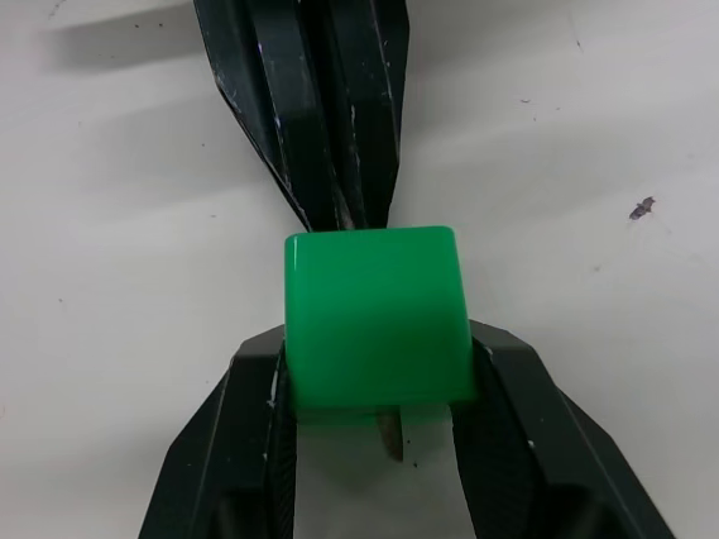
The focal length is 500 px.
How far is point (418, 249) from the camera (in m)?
0.08
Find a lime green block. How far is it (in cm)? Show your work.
Position in the image: (378, 340)
Endpoints: (286, 329), (466, 318)
Size in pixels = sqrt((466 - 286)**2 + (329 - 318)**2) = 180 px
Real size ~ 2.7 cm
Distance = focal length * real size / size in pixels = 500 * 2.7 / 180 = 7.5 cm
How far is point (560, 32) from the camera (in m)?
0.12
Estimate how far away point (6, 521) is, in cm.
9.4
